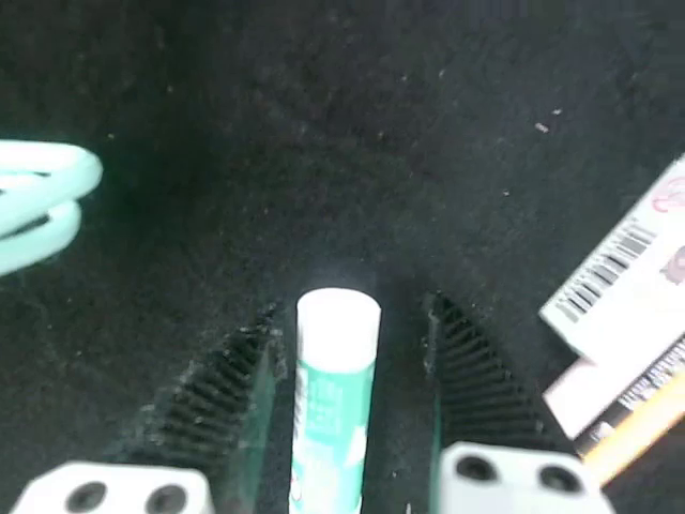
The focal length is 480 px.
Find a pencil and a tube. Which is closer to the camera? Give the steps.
Pencil: at (632, 433), depth ≈ 13.6 cm
Tube: at (336, 364), depth ≈ 11.3 cm
Compare the depths: 11.3 < 13.6
Closer to the camera: tube
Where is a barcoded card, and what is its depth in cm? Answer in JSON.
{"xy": [626, 311], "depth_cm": 12.3}
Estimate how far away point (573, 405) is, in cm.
13.5
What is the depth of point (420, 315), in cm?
13.2
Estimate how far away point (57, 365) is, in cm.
13.4
